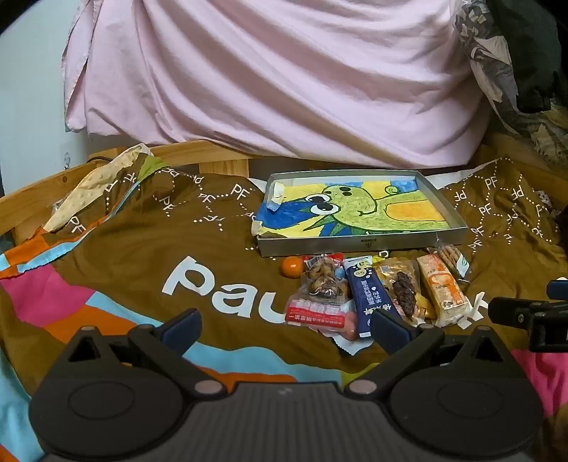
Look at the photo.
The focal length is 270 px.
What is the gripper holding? The gripper isn't holding anything.
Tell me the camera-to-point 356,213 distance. 48.1cm
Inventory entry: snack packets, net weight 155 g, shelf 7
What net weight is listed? 155 g
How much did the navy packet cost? I can't tell its price from the photo.
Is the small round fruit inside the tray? No, it is on the cloth in front of the tray.
